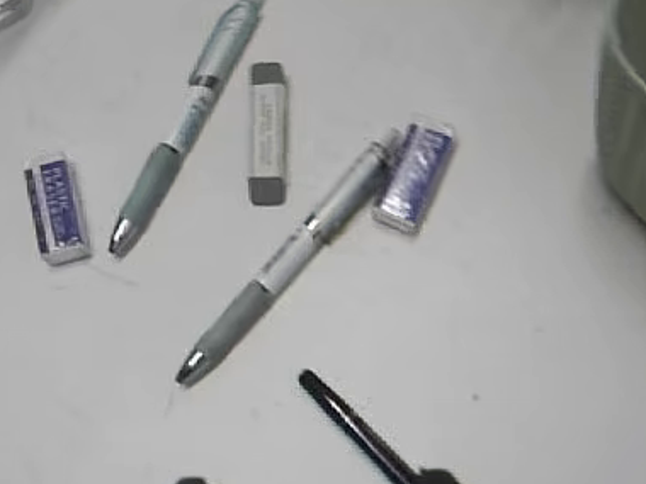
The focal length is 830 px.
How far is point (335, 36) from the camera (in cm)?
38.1
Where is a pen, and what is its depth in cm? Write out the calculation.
Pixel: (369, 172)
Edge pixels: (183, 384), (399, 139)
Size in the image = sqrt((399 - 183)**2 + (384 - 139)**2) = 327 px
True size ~ 14.0 cm
Distance from the camera = focal length * true size / size in the image = 830 * 14.0 / 327 = 35.5 cm
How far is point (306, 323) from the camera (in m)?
0.350
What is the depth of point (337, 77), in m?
0.376
